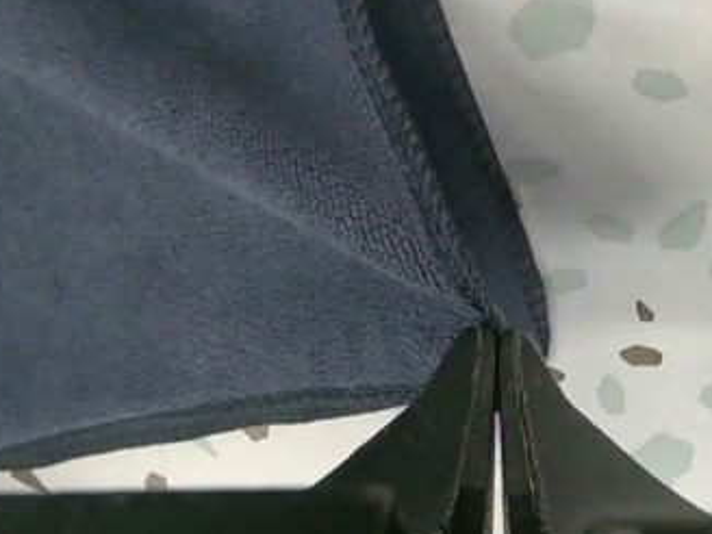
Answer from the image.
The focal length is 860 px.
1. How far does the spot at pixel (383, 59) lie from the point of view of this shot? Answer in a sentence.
I'd say 7.4 in.
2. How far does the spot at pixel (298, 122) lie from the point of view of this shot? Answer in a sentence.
I'd say 7.7 in.
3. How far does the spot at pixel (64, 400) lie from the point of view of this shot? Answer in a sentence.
I'd say 10.4 in.
